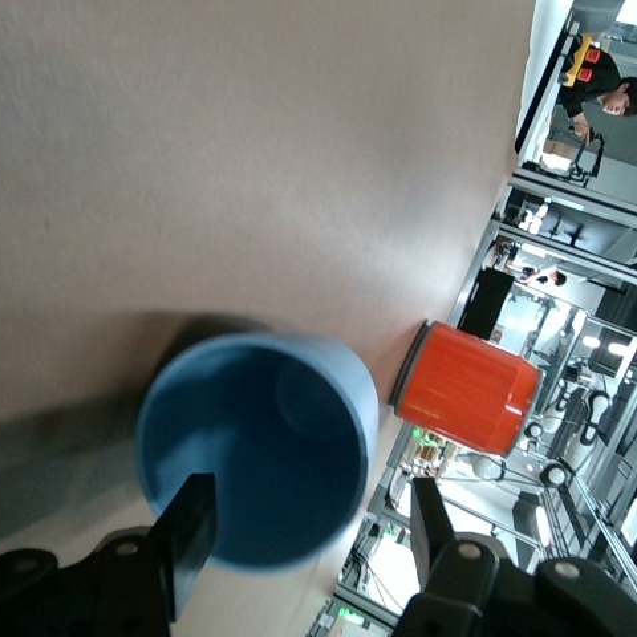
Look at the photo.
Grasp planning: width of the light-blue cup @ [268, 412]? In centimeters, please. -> About 7.3 cm.
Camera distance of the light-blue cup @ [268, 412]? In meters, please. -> About 0.224 m.
